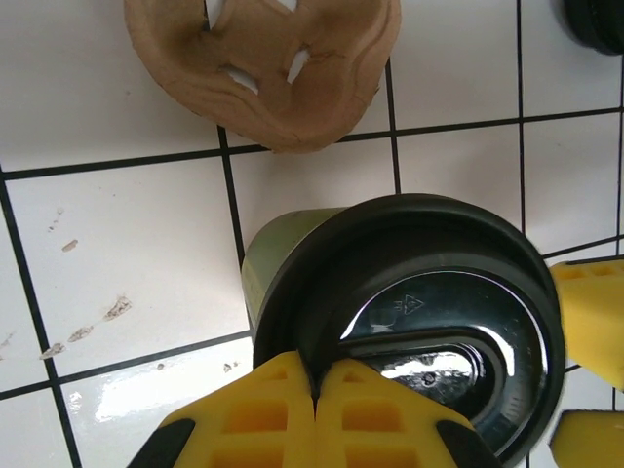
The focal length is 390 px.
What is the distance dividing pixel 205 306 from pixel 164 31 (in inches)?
5.15

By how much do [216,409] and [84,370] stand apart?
160mm

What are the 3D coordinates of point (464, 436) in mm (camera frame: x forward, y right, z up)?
(60, 24, -31)

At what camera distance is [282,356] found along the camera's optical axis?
9.0cm

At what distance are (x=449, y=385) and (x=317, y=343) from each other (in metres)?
0.042

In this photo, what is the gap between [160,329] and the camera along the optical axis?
0.656 feet

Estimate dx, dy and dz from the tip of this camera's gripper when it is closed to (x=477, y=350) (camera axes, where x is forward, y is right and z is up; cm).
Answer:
(0.1, 4.0, 0.6)

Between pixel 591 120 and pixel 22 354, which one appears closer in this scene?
pixel 22 354

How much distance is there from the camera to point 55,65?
0.169 metres

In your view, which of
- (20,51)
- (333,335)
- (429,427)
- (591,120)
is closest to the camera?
(429,427)

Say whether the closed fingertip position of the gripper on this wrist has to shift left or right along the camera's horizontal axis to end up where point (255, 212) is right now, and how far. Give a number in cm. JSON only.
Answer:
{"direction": "left", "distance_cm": 3.1}

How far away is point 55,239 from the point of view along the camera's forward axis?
17.9 cm

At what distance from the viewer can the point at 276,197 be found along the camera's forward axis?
0.211 m

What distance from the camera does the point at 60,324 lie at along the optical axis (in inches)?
7.25

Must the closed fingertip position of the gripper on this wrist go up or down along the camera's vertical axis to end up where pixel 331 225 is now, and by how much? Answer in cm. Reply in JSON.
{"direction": "up", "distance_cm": 3.7}

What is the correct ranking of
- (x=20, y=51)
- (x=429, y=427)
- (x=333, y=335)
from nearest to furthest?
(x=429, y=427), (x=333, y=335), (x=20, y=51)

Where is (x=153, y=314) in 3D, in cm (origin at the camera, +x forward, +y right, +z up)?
(19.8, -8.1, -4.0)

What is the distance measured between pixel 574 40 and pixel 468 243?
26.5 cm

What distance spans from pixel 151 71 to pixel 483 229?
0.130 metres

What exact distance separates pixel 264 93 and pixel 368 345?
0.152m

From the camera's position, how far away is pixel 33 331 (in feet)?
0.593

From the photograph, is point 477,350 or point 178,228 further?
point 178,228

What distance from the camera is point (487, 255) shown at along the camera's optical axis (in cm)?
8.8

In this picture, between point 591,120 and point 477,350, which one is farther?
point 591,120

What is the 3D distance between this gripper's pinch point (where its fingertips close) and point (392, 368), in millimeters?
19

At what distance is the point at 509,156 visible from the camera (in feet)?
0.854

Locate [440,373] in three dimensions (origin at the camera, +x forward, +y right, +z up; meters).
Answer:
(0.098, 0.033, -0.035)
